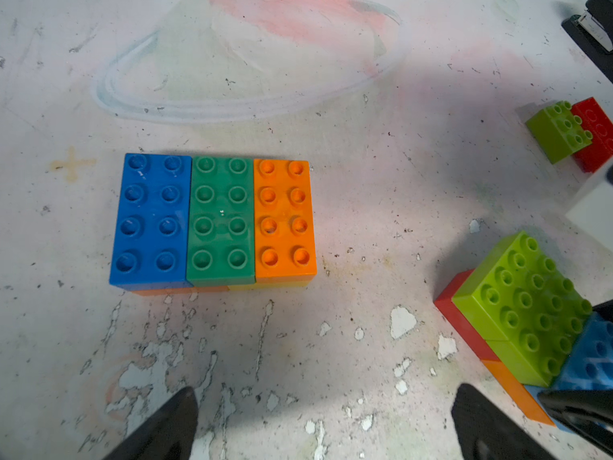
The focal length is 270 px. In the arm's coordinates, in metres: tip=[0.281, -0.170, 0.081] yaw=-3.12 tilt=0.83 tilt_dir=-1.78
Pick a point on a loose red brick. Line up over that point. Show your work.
Loose red brick: at (599, 136)
Going straight down, the gripper lands at: (296, 366)
Offset right in the image ≈ 0.274 m
Offset up in the image ≈ 0.180 m
Image right, in the arm's axes = (cos(yaw), sin(yaw)) = (cos(-3.12), sin(-3.12)) = (-1.000, -0.022)
Image up, in the arm's axes = (-sin(yaw), cos(yaw)) = (0.022, -1.000)
Move = offset right · image right + offset up · image up = 0.274 · (-1.000, -0.022) + 0.180 · (0.022, -1.000) = (-0.270, -0.186) m
Target = tip + move = (0.281, -0.170) + (-0.270, -0.186) = (0.011, -0.356) m
Length of the move = √((-0.270)² + (-0.186)²) = 0.328 m
Lined up to begin with (within 0.02 m)? 0.328 ≥ 0.02, so no
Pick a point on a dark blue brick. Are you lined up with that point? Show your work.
Dark blue brick: at (150, 219)
Going straight down, the gripper lands at: (296, 366)
Offset right in the image ≈ -0.080 m
Offset up in the image ≈ 0.067 m
Image right, in the arm's axes = (cos(yaw), sin(yaw)) = (cos(-3.12), sin(-3.12)) = (-1.000, -0.022)
Image up, in the arm's axes = (-sin(yaw), cos(yaw)) = (0.022, -1.000)
Move = offset right · image right + offset up · image up = -0.080 · (-1.000, -0.022) + 0.067 · (0.022, -1.000) = (0.081, -0.065) m
Target = tip + move = (0.281, -0.170) + (0.081, -0.065) = (0.362, -0.235) m
Length of the move = √(0.081² + (-0.065)²) = 0.104 m
Lined up (within 0.02 m)? 0.104 ≥ 0.02, so no
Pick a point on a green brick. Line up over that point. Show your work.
Green brick: at (219, 223)
Going straight down, the gripper lands at: (296, 366)
Offset right in the image ≈ -0.048 m
Offset up in the image ≈ 0.067 m
Image right, in the arm's axes = (cos(yaw), sin(yaw)) = (cos(-3.12), sin(-3.12)) = (-1.000, -0.022)
Image up, in the arm's axes = (-sin(yaw), cos(yaw)) = (0.022, -1.000)
Move = offset right · image right + offset up · image up = -0.048 · (-1.000, -0.022) + 0.067 · (0.022, -1.000) = (0.049, -0.066) m
Target = tip + move = (0.281, -0.170) + (0.049, -0.066) = (0.330, -0.236) m
Length of the move = √(0.049² + (-0.066)²) = 0.082 m
Lined up to begin with (within 0.02 m)? 0.082 ≥ 0.02, so no
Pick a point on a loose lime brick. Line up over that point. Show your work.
Loose lime brick: at (557, 133)
Going straight down, the gripper lands at: (296, 366)
Offset right in the image ≈ 0.229 m
Offset up in the image ≈ 0.178 m
Image right, in the arm's axes = (cos(yaw), sin(yaw)) = (cos(-3.12), sin(-3.12)) = (-1.000, -0.022)
Image up, in the arm's axes = (-sin(yaw), cos(yaw)) = (0.022, -1.000)
Move = offset right · image right + offset up · image up = 0.229 · (-1.000, -0.022) + 0.178 · (0.022, -1.000) = (-0.225, -0.183) m
Target = tip + move = (0.281, -0.170) + (-0.225, -0.183) = (0.056, -0.353) m
Length of the move = √((-0.225)² + (-0.183)²) = 0.290 m
Lined up to begin with (within 0.02 m)? 0.290 ≥ 0.02, so no
